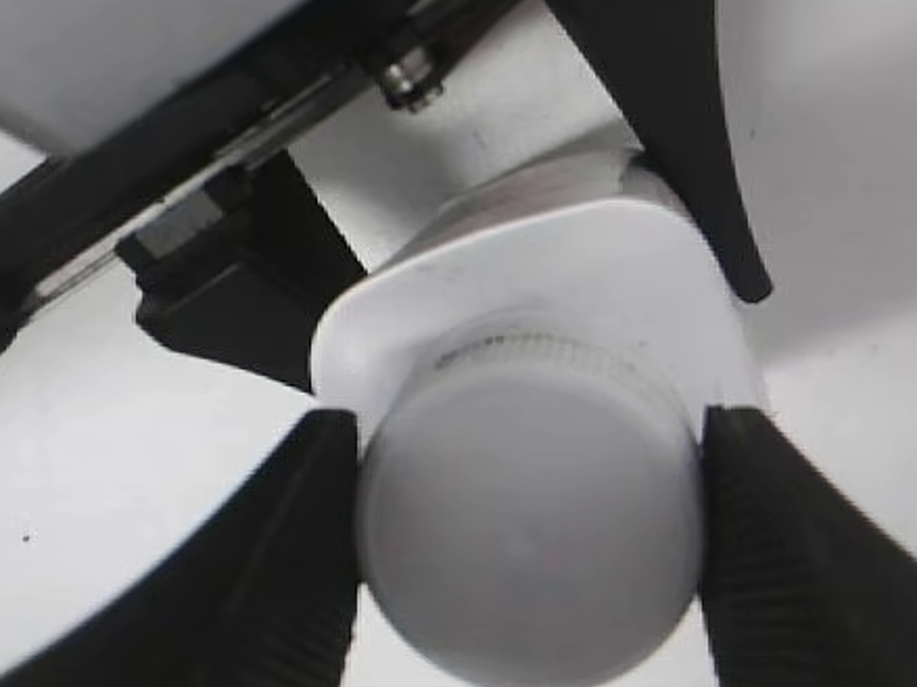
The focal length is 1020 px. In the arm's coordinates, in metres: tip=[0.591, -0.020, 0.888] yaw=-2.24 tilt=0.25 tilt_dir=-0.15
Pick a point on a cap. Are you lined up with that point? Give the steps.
Cap: pixel (529, 543)
Where the gripper would land: (533, 487)
Offset right in the image ≈ 0.001 m
Offset up in the image ≈ 0.005 m, ignoring height (the point only appears below the landing spot because of the viewpoint)
Image right, in the arm's axes = (cos(yaw), sin(yaw)) = (cos(-2.24), sin(-2.24)) = (-0.620, -0.784)
Image up, in the arm's axes = (-sin(yaw), cos(yaw)) = (0.784, -0.620)
Move = offset right × image right + offset up × image up = 0.001 × (-0.620, -0.784) + 0.005 × (0.784, -0.620) = (0.003, -0.004) m
Goal = tip + move = (0.591, -0.020) + (0.003, -0.004) = (0.594, -0.024) m
Length of the move = √(0.003² + (-0.004)²) = 0.005 m
Lined up (within 0.02 m)? 0.005 < 0.02, so yes
